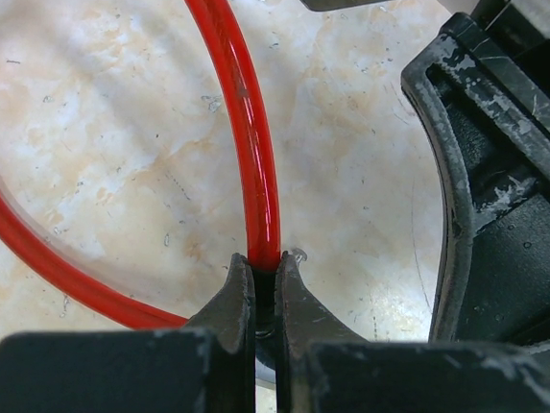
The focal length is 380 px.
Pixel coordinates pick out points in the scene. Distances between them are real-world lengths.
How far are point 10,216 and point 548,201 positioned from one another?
0.228 m

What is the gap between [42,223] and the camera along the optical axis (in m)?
0.199

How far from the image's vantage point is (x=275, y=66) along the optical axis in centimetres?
24.1

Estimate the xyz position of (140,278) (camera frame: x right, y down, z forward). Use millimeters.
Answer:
(-73, 39, 200)

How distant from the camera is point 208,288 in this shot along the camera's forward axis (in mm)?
205

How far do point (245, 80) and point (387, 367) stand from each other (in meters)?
0.112

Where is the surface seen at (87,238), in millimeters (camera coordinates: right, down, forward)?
(-102, 18, 201)

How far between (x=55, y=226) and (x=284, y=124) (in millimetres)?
143

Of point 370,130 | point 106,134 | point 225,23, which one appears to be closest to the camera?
point 225,23

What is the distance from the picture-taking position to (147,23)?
234mm

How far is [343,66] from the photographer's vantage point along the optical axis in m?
0.248

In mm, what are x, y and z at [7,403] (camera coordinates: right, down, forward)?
(-22, 16, 30)

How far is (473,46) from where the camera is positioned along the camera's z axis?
0.081 meters

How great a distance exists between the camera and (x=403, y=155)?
240 millimetres

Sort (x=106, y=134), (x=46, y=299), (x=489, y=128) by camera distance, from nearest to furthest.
(x=489, y=128), (x=46, y=299), (x=106, y=134)

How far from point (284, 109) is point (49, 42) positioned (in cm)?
14.7

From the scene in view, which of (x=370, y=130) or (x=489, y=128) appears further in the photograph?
(x=370, y=130)

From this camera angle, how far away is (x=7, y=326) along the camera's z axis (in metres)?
0.185

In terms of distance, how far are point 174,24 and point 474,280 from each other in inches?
8.83

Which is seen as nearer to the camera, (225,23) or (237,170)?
(225,23)

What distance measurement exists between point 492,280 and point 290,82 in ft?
0.582

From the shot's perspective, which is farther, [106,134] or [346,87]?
[346,87]

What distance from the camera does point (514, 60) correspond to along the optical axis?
0.265 ft
